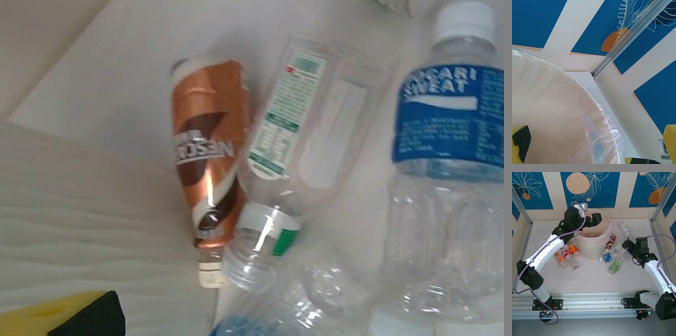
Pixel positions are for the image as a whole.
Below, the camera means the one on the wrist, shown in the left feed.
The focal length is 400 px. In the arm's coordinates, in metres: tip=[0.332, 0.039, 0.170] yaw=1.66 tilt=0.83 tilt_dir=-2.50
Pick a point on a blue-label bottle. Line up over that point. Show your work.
Blue-label bottle: at (457, 155)
Where the gripper would land: (435, 285)
Offset right in the picture ≈ 0.017 m
Offset up in the picture ≈ 0.058 m
Picture right, in the arm's axes = (cos(yaw), sin(yaw)) = (cos(1.66), sin(1.66)) = (-0.089, 0.996)
Picture up, in the arm's axes = (-sin(yaw), cos(yaw)) = (-0.996, -0.089)
Move = offset right * picture right + offset up * picture up = 0.017 * (-0.089, 0.996) + 0.058 * (-0.996, -0.089) = (-0.059, 0.012) m
Target = tip + move = (0.332, 0.039) + (-0.059, 0.012) = (0.273, 0.051) m
Distance to move = sqrt((-0.059)^2 + 0.012^2) = 0.060 m
Lined up before moving (within 0.02 m)? 0.060 >= 0.02, so no
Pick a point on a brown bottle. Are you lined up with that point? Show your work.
Brown bottle: at (207, 155)
Where the gripper would land: (435, 285)
Offset right in the picture ≈ -0.148 m
Offset up in the picture ≈ 0.081 m
Picture right, in the arm's axes = (cos(yaw), sin(yaw)) = (cos(1.66), sin(1.66)) = (-0.089, 0.996)
Picture up, in the arm's axes = (-sin(yaw), cos(yaw)) = (-0.996, -0.089)
Move = offset right * picture right + offset up * picture up = -0.148 * (-0.089, 0.996) + 0.081 * (-0.996, -0.089) = (-0.068, -0.155) m
Target = tip + move = (0.332, 0.039) + (-0.068, -0.155) = (0.264, -0.116) m
Distance to move = sqrt((-0.068)^2 + (-0.155)^2) = 0.169 m
Lined up (within 0.02 m)? 0.169 >= 0.02, so no
